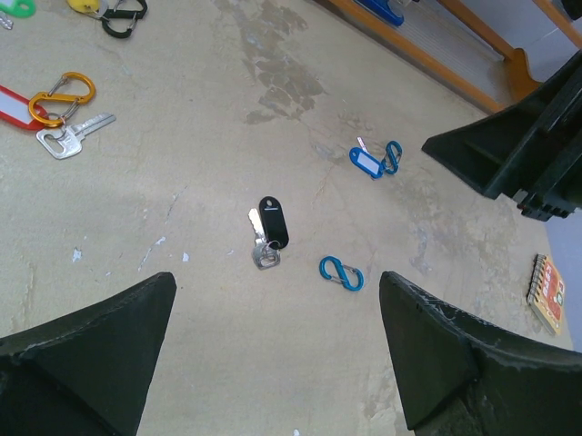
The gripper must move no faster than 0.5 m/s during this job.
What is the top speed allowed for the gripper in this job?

The gripper may move at up to 0.5 m/s.

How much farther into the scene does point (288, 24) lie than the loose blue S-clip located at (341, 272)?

5.5 cm behind.

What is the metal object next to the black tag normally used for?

It is a key, normally used for opening and closing a lock.

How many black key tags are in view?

Just one.

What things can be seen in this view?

There are keys, coloured key tags, carabiner clips, blue S-shaped clips, a wooden frame and the dark gripper parts.

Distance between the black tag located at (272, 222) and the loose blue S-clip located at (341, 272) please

Roughly 8.5 cm.

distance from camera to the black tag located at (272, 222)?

Estimated at 31.3 cm.

